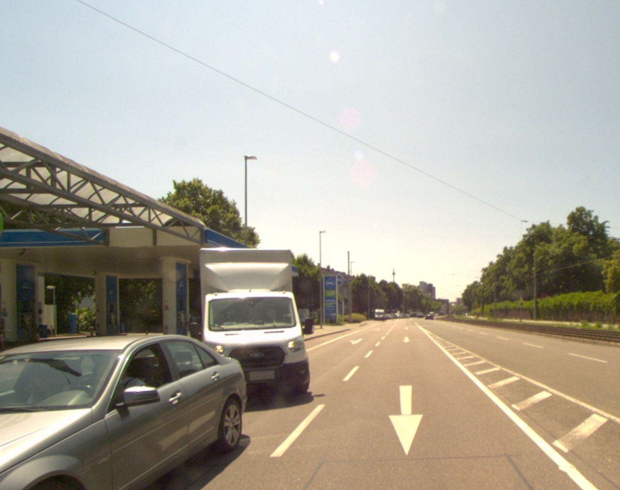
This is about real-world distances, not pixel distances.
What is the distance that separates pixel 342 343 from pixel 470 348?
8813 millimetres

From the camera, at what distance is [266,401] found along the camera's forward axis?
9.27m

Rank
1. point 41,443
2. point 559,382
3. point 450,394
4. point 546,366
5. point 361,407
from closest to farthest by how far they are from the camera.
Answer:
point 41,443 < point 361,407 < point 450,394 < point 559,382 < point 546,366

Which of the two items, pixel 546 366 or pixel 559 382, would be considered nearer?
pixel 559 382

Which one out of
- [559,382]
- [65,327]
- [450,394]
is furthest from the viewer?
[65,327]

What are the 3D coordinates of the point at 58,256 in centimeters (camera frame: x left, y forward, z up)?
(1250, 2683, -87)

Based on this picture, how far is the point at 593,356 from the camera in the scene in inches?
552

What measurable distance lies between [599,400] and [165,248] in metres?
20.0

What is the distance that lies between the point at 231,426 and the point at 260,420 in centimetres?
226

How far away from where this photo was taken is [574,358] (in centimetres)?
1377

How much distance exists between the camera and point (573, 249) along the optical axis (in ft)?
200

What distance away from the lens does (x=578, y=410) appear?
6.42 meters

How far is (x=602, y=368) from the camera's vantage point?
11134mm

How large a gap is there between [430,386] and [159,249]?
1700cm

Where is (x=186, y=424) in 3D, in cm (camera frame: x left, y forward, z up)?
(112, 440, -169)

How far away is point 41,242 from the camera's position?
2390 centimetres

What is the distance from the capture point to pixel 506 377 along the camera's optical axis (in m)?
10.1

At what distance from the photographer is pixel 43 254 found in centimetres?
2580

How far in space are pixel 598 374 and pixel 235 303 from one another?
882 centimetres

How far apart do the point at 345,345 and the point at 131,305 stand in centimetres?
3925

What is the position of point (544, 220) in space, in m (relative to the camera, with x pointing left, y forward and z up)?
(-40.80, 74.59, 4.51)

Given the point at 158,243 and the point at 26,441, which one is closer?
the point at 26,441
